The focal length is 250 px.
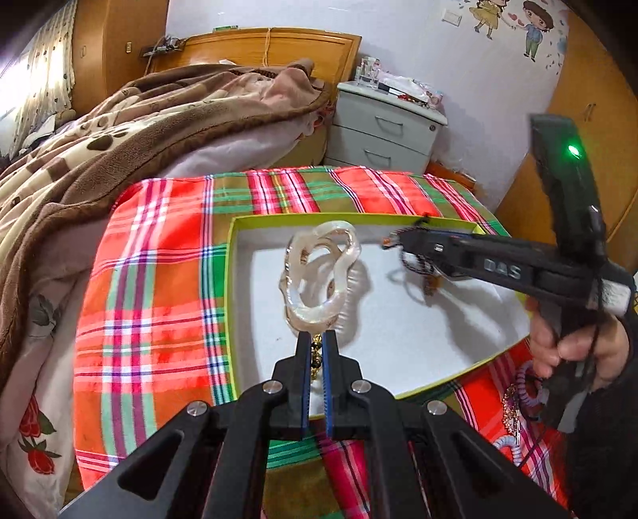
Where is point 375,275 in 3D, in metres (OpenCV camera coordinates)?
(0.052, 0.001, 0.209)

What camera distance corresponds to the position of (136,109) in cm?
53.7

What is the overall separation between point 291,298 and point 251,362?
4.9 cm

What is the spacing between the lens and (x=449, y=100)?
2.874 ft

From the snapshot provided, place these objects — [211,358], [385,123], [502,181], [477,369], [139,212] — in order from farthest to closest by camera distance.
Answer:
1. [502,181]
2. [385,123]
3. [139,212]
4. [477,369]
5. [211,358]

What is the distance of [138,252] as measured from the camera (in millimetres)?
176

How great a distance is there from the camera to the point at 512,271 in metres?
0.091

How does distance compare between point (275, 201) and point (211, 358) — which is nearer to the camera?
point (211, 358)

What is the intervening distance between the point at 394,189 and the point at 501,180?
1276 mm

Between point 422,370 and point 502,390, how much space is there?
95mm

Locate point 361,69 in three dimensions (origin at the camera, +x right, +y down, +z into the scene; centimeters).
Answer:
(17.4, -76.3, 66.6)

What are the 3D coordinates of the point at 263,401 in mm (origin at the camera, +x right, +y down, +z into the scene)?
(-17, 42, 71)

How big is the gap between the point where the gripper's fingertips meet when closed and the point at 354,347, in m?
0.046

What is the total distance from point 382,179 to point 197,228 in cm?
25.9

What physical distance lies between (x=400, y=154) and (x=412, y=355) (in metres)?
0.833

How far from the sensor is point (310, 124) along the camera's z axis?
2.436 feet

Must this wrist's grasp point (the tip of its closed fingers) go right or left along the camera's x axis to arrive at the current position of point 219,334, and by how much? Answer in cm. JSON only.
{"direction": "left", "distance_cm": 6.5}

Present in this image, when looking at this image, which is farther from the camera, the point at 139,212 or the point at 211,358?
the point at 139,212

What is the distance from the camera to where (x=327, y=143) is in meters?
0.837

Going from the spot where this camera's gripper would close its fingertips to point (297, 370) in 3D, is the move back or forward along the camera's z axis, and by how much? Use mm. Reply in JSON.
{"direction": "back", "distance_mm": 39}

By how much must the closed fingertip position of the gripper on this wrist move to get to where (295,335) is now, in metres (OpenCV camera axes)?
(-0.013, 0.007, 0.032)

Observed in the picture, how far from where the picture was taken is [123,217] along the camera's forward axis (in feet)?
0.681

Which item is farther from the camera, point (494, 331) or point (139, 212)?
point (139, 212)

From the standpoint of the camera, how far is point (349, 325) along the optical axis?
0.174 metres

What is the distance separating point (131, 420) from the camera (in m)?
0.100

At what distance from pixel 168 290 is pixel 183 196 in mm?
124

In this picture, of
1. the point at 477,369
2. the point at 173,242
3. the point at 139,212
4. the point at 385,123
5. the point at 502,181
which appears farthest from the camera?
the point at 502,181
